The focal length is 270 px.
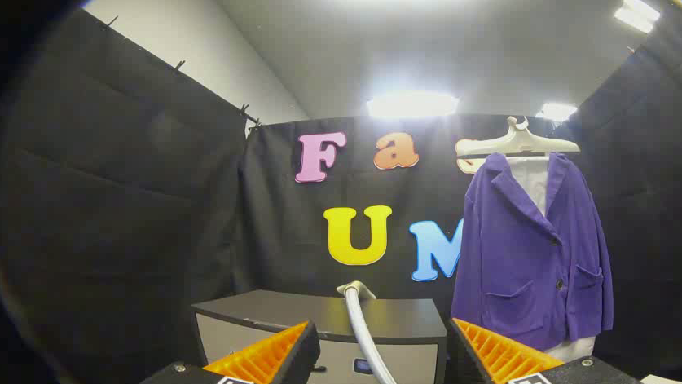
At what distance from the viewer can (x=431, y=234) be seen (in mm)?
1136

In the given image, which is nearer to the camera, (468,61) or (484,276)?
(484,276)

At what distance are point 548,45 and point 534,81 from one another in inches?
26.53

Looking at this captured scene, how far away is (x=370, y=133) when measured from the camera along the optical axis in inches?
55.05

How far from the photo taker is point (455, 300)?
563 millimetres

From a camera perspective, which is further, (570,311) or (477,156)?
(477,156)

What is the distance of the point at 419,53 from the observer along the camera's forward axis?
2.152 metres

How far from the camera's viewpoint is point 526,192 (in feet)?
1.797

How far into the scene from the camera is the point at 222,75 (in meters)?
1.491

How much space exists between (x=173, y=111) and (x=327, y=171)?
0.817 metres

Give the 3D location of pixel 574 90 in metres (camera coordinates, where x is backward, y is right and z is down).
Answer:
(-2.107, 2.760, -1.546)

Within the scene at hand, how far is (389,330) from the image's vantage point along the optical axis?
39.9cm

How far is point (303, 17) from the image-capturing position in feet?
5.417

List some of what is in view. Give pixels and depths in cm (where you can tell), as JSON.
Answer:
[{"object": "pale hanger", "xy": [518, 142]}, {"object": "purple jacket", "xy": [534, 258], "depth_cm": 48.3}, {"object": "grey cabinet", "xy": [332, 364], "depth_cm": 35.7}]

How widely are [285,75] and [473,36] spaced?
6.065ft

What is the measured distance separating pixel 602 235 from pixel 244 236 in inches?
54.96

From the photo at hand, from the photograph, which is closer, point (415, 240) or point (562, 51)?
point (415, 240)

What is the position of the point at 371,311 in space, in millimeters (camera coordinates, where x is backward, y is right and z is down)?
(-548, 61, 309)
